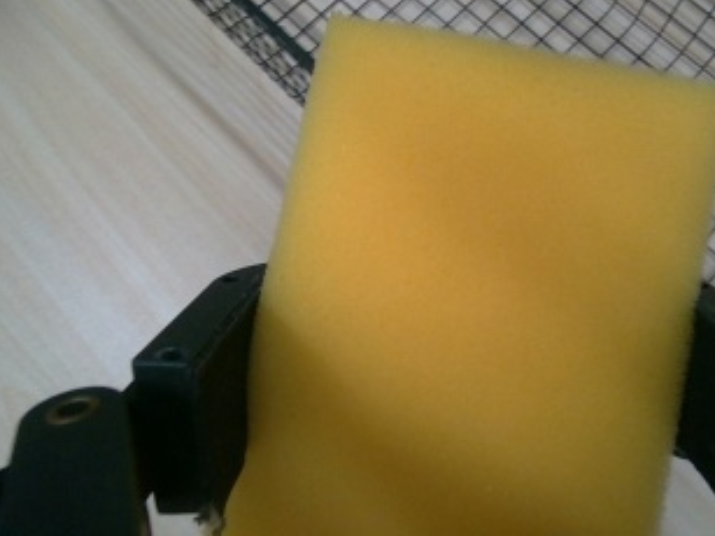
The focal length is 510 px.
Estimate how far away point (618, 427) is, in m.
0.077
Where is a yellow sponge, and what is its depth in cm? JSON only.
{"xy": [476, 308], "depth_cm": 7.7}
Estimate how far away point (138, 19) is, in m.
0.256
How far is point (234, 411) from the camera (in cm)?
7.7
